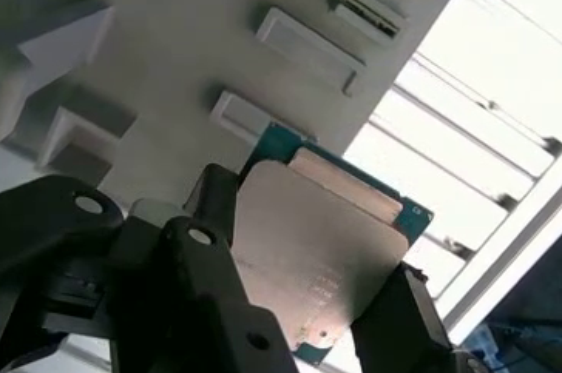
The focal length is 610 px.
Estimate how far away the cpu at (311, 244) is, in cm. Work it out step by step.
Actual size: about 4.2 cm
Endpoints: (238, 189), (376, 293)
Size in the image = sqrt((376 - 238)^2 + (293 - 189)^2) = 173 px
Distance from the camera = focal length * actual size / size in the image = 610 * 4.2 / 173 = 14.8 cm
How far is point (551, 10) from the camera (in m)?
0.309
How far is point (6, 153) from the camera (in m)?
0.350
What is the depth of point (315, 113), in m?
0.328
